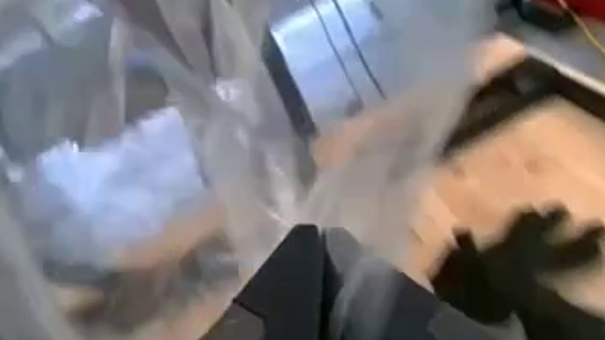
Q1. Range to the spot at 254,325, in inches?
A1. 2.7

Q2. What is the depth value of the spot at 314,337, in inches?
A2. 2.8

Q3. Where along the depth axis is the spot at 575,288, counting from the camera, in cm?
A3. 52.0

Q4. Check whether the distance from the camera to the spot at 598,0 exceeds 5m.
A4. No

